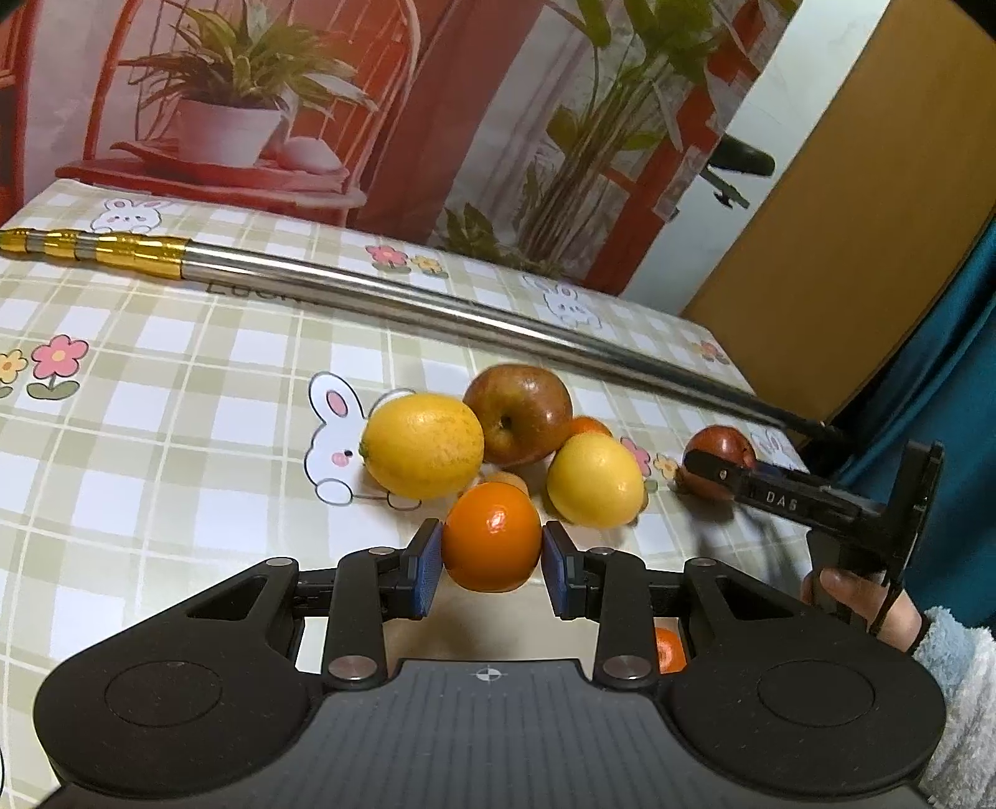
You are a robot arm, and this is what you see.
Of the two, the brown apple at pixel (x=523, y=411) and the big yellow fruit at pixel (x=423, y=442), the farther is the brown apple.
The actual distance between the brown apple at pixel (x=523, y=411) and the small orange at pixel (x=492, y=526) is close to 0.128 m.
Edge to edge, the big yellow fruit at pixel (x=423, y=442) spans 0.061 m.
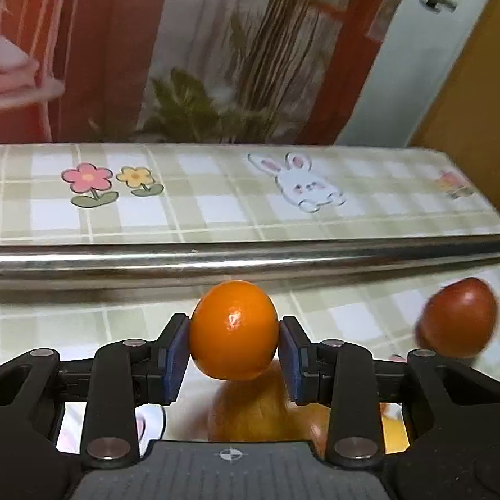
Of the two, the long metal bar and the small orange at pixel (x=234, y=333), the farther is the long metal bar.
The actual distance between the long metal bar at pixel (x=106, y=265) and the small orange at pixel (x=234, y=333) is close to 0.129 m.
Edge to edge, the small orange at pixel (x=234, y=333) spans 0.030 m.
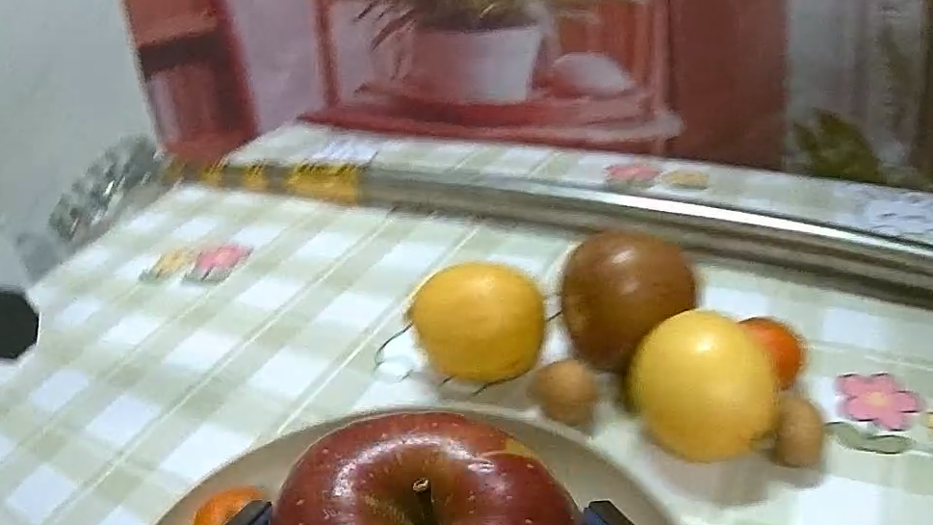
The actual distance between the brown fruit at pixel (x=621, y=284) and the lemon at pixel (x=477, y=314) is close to 0.063 m.
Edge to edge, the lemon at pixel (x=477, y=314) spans 0.058 m.
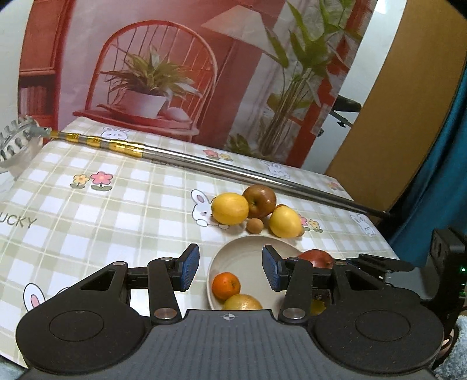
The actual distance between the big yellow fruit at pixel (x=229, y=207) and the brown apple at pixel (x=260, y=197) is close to 0.069 m.
